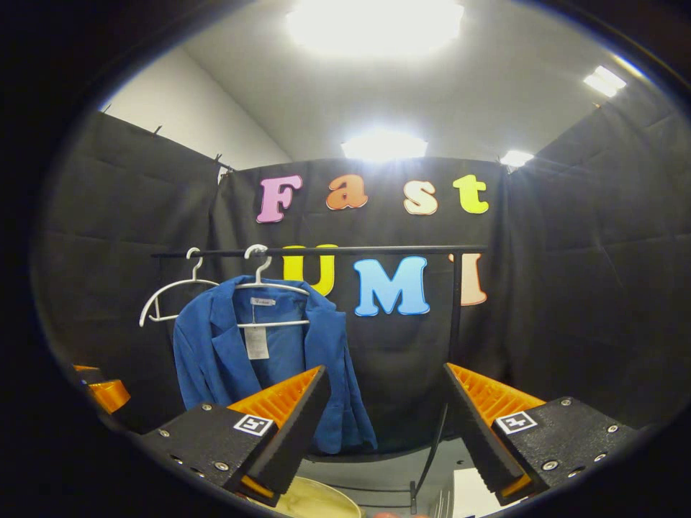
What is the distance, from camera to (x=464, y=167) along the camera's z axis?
1.106m

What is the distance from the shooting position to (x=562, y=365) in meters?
0.424

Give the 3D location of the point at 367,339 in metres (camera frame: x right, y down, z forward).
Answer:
(0.090, 0.415, 0.993)

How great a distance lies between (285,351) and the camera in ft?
1.515

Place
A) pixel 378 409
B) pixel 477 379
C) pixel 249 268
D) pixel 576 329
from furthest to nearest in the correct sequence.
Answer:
pixel 249 268 → pixel 378 409 → pixel 576 329 → pixel 477 379

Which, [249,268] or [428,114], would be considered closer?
[249,268]

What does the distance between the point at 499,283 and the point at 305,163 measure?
4.327ft

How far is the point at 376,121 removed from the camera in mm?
2472

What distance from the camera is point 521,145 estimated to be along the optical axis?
2.071 meters

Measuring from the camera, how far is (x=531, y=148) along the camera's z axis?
2035mm

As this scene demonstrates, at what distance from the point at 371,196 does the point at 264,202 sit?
0.631 metres

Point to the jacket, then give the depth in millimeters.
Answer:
[265,360], 448 millimeters

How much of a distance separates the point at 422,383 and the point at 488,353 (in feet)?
1.180

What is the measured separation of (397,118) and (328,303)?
112.27 inches

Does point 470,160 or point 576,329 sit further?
point 470,160

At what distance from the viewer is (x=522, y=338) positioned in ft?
2.326

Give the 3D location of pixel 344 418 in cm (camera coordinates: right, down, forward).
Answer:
(-2.8, 48.2, 48.2)

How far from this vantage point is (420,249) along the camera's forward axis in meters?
0.417
